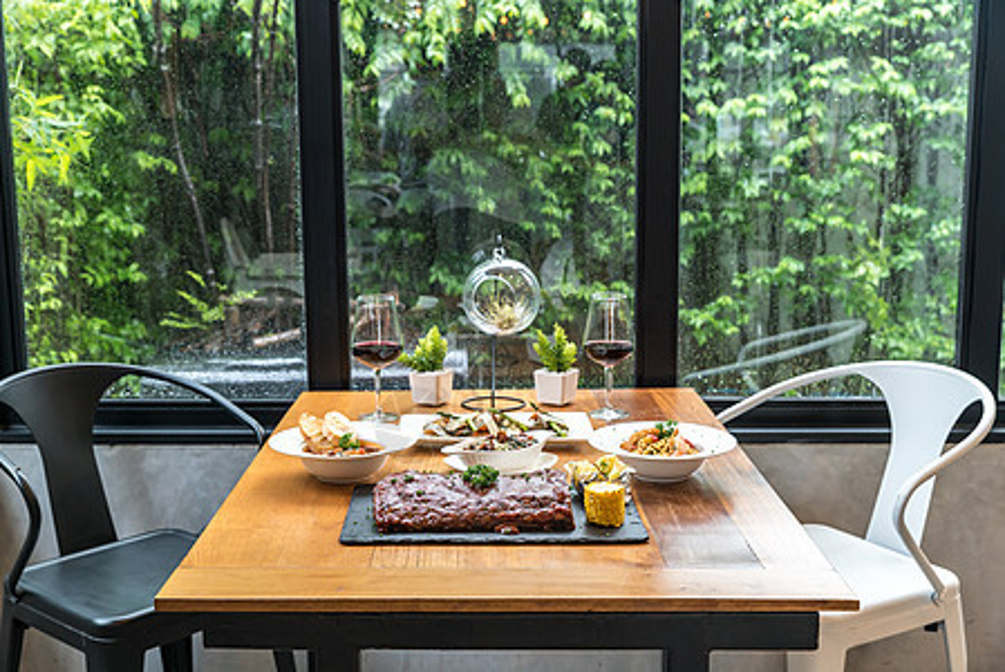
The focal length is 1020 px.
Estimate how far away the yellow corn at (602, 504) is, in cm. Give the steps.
Endpoints: (604, 481), (605, 527)
Physical span ≈ 6.7 cm
Apparent span = √((605 - 604)² + (527 - 481)²) = 46 px
Distance = focal length · physical span / apparent span = 1020 · 6.7 / 46 = 148.6 cm
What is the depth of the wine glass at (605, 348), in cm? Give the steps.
Endpoints: (601, 291), (616, 420)
Physical span ≈ 27.3 cm
Apparent span = √((616 - 601)² + (420 - 291)²) = 130 px
Distance = focal length · physical span / apparent span = 1020 · 27.3 / 130 = 214.2 cm
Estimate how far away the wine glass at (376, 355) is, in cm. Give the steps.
Endpoints: (376, 294), (376, 422)
Physical span ≈ 25.8 cm
Apparent span = 422 - 294 = 128 px
Distance = focal length · physical span / apparent span = 1020 · 25.8 / 128 = 205.6 cm
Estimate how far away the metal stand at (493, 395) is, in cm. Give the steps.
Endpoints: (493, 335), (493, 410)
Physical span ≈ 16.8 cm
Apparent span = 410 - 335 = 75 px
Distance = focal length · physical span / apparent span = 1020 · 16.8 / 75 = 228.5 cm
